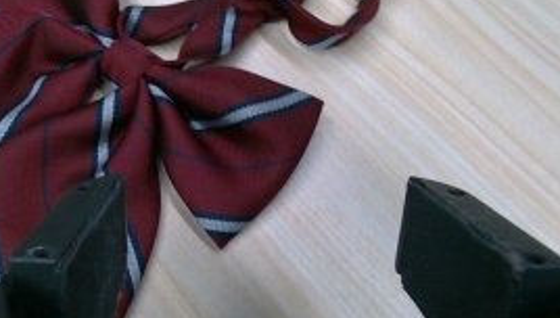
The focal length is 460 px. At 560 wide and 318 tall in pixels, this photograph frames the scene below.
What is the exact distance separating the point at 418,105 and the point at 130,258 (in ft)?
0.378

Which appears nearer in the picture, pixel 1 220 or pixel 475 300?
pixel 475 300

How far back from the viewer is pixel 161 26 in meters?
0.161

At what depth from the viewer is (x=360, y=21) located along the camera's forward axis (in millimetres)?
169

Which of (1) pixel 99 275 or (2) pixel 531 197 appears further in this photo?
(2) pixel 531 197

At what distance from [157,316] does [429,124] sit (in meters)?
0.115

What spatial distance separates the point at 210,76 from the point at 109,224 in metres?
0.076

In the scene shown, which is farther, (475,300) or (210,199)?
(210,199)

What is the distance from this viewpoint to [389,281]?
0.482ft

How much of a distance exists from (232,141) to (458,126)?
8.3cm

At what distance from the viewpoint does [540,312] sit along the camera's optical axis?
70 mm

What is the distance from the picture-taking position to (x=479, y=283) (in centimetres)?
7.6

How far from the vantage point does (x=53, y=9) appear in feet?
0.503

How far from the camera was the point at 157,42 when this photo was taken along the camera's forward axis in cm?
16.3

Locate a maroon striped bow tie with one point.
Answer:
(90, 118)

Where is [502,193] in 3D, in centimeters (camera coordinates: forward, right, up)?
(16.7, 7.5, -1.2)

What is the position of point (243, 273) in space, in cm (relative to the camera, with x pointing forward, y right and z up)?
(14.1, -1.2, -3.6)

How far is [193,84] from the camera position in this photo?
0.473 ft
